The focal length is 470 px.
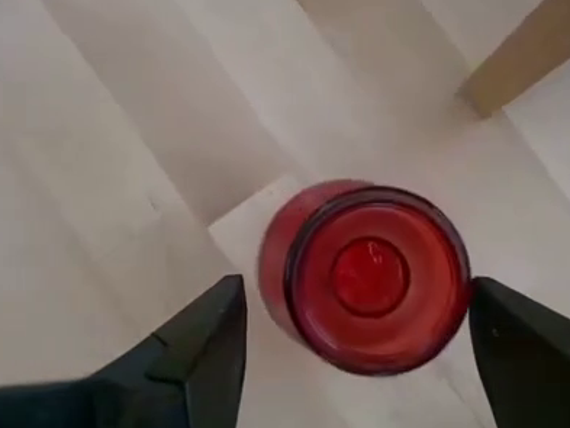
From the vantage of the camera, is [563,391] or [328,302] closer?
[563,391]

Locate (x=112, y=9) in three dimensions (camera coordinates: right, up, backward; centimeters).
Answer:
(-7.7, 9.2, -22.0)

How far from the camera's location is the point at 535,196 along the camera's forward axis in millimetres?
205

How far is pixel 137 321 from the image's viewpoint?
21.0 centimetres

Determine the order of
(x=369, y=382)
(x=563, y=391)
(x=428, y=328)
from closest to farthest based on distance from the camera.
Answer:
(x=563, y=391)
(x=428, y=328)
(x=369, y=382)

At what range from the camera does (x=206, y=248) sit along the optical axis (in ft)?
0.690

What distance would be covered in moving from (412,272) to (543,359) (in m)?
0.039

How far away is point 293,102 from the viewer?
21.3cm

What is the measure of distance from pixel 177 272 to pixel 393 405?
0.366 ft

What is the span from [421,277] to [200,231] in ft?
0.416

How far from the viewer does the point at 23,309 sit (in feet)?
0.697

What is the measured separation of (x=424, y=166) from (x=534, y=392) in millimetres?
149

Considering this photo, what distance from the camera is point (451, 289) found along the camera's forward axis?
0.101 meters

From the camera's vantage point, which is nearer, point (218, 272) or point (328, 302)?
point (328, 302)

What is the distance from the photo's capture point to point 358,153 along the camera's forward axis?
210mm

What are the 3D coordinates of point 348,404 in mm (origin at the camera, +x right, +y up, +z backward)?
(28, -83, -202)

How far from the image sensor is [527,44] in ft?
0.510
